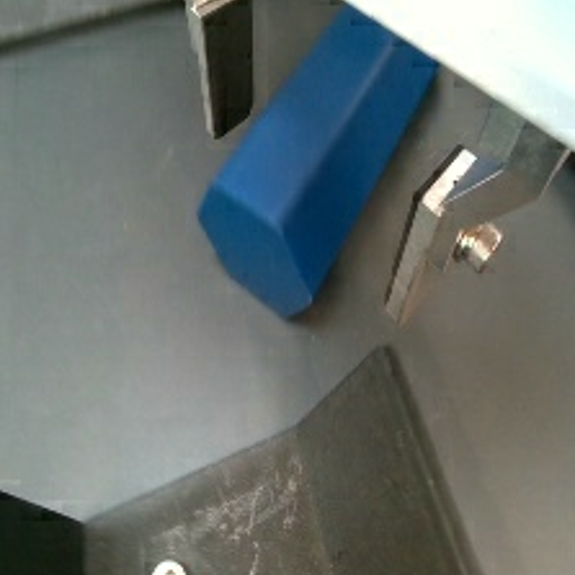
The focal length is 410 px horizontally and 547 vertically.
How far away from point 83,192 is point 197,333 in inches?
3.25

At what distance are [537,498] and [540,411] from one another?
0.076ft

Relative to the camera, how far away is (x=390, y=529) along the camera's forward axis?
0.106 m

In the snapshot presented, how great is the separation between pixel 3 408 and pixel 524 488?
0.604 ft

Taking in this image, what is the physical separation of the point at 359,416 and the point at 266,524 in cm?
3.9

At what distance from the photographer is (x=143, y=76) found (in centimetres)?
21.9

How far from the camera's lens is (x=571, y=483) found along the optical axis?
0.134m

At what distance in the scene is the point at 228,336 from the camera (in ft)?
0.515

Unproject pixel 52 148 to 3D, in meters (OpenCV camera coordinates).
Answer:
(-0.118, -0.053, 0.199)

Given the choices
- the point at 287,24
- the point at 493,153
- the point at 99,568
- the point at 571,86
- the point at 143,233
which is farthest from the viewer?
the point at 287,24

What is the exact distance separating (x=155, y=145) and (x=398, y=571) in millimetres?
170

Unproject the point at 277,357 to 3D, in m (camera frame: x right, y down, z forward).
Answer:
(-0.004, 0.020, 0.153)

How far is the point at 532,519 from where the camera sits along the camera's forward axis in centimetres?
13.0

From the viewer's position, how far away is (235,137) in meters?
0.199

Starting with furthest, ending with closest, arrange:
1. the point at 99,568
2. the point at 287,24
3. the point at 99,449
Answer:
the point at 287,24 → the point at 99,449 → the point at 99,568

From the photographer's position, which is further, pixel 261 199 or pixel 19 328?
pixel 19 328

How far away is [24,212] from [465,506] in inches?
7.99

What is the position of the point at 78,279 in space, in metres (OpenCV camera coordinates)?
(-0.088, -0.002, 0.168)

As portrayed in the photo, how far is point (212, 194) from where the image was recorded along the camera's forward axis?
132mm

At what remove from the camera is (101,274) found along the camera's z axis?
16.9 cm

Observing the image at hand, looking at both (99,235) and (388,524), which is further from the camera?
(99,235)

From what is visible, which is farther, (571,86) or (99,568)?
(99,568)

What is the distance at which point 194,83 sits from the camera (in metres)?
0.215
